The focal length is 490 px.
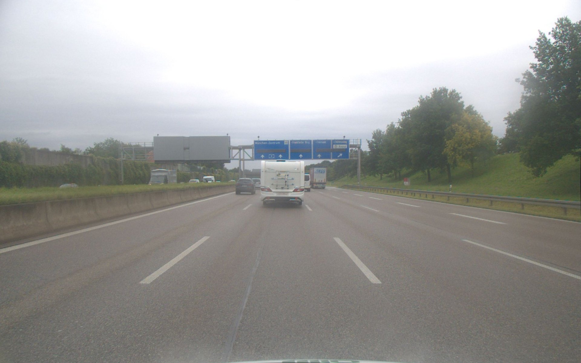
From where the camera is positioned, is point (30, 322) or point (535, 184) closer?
point (30, 322)

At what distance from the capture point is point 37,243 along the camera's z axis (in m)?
11.4

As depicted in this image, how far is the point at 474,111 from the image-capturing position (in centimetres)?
7307

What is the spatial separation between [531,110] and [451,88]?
110 feet

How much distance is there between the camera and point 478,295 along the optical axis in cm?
672

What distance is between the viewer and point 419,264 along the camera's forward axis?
9262 millimetres

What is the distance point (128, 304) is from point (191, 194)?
28.9 meters

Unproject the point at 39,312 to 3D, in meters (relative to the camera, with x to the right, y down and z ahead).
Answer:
(-2.92, 1.46, 5.57)

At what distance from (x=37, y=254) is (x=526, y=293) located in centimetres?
878

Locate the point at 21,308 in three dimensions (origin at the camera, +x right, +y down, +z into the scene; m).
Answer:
(-3.21, 1.45, 5.72)

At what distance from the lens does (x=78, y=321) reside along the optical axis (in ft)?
17.2

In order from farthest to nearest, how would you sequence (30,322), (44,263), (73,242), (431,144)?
(431,144)
(73,242)
(44,263)
(30,322)

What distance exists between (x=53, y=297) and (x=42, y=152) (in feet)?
247

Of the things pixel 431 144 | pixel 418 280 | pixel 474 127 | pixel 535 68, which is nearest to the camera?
pixel 418 280

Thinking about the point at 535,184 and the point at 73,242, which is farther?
the point at 535,184

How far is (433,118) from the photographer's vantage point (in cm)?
6917

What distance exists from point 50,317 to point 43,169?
74.1 m

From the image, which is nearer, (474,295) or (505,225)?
(474,295)

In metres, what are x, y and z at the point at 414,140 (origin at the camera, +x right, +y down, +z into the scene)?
(17.72, -5.44, 72.44)

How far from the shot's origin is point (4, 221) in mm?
11318

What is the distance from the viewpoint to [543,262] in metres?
9.55

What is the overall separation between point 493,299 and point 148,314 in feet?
14.4

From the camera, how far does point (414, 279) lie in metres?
7.68
